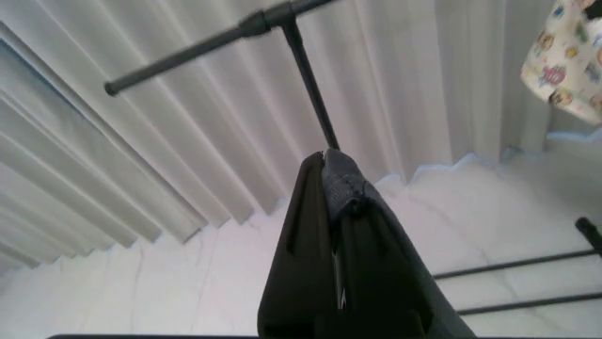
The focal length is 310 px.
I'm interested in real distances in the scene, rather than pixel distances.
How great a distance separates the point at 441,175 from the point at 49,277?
270.8 centimetres

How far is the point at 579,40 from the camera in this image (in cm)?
61.2

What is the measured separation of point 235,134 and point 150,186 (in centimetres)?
60.4

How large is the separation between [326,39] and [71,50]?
3.163ft

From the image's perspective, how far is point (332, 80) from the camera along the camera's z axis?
1224mm

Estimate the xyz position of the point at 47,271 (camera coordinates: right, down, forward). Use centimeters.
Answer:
(-186.0, 73.6, 223.9)

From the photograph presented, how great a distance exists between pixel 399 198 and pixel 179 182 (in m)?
1.14

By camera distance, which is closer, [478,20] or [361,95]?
[478,20]

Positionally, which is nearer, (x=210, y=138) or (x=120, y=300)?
(x=210, y=138)

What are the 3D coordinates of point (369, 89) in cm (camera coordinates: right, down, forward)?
(29.5, -34.3, 126.7)

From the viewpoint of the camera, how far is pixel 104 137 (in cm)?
145.5

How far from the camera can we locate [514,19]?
1.00m

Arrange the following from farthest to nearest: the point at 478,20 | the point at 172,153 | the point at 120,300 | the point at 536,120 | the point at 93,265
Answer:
the point at 93,265 → the point at 120,300 → the point at 172,153 → the point at 536,120 → the point at 478,20

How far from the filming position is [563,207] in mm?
1179

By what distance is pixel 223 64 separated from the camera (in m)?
1.20

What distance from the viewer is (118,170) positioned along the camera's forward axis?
1547 millimetres

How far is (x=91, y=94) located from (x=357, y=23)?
3.636 feet

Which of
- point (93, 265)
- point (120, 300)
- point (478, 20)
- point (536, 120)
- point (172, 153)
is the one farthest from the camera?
point (93, 265)

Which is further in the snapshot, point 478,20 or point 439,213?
point 439,213

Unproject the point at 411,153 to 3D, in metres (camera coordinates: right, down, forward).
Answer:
(0.550, -0.093, 1.478)

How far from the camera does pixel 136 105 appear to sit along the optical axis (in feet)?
4.26

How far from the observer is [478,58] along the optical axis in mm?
1140

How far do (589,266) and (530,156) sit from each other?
523 millimetres
